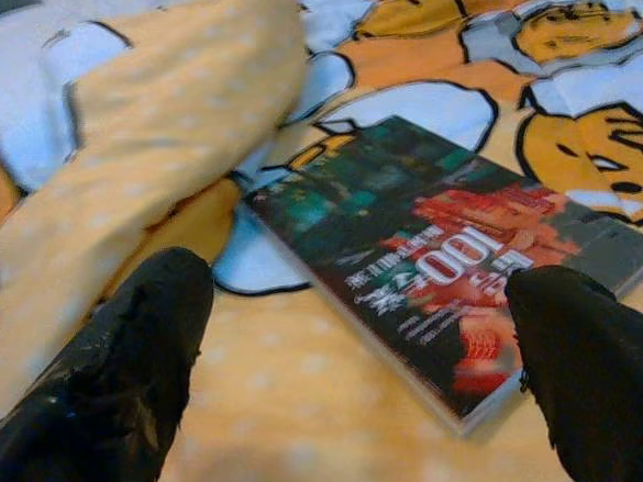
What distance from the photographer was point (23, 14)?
0.978m

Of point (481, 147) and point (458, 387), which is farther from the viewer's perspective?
point (481, 147)

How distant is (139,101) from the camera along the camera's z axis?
31.3 centimetres

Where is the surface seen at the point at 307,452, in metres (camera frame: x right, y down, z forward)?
(-0.006, 0.089, 0.186)

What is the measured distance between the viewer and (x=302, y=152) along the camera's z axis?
1.143 feet

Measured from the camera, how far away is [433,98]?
1.200ft

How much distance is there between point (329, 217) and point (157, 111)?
0.453 feet

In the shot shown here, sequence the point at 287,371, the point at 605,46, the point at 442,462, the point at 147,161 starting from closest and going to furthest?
the point at 442,462 → the point at 287,371 → the point at 147,161 → the point at 605,46

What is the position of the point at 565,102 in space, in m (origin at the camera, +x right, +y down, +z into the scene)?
(0.182, -0.103, 0.326)

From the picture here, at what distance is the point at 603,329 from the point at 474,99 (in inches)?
12.62

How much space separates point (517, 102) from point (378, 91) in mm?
118

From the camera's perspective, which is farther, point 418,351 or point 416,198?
point 416,198

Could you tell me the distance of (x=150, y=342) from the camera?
7.2 centimetres

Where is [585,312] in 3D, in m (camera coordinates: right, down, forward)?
(0.044, 0.012, 0.074)

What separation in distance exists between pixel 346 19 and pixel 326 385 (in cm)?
44.6

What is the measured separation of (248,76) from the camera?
336mm

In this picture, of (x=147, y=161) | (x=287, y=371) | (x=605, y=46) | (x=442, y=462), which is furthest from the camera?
(x=605, y=46)

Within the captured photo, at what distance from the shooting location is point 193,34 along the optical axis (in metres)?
0.350

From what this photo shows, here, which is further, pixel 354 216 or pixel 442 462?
pixel 354 216

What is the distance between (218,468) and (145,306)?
14.5 centimetres

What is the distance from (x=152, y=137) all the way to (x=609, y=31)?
40.7 cm

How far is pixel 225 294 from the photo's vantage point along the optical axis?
26.7cm

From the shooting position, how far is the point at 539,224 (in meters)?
0.240
